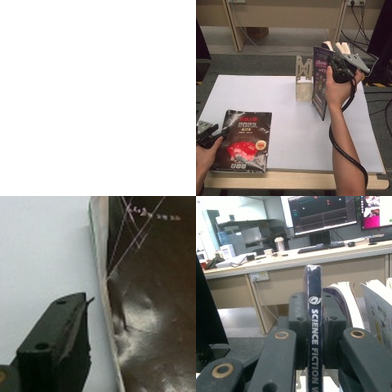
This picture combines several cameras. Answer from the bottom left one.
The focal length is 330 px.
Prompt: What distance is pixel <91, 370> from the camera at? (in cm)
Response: Approximately 13.0 cm

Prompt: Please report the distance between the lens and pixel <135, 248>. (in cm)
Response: Approximately 15.8 cm

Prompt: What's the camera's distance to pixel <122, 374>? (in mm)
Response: Approximately 121 mm

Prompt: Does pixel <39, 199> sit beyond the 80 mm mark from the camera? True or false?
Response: True

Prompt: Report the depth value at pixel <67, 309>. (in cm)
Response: Approximately 8.9 cm

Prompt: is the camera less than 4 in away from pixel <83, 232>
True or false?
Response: False

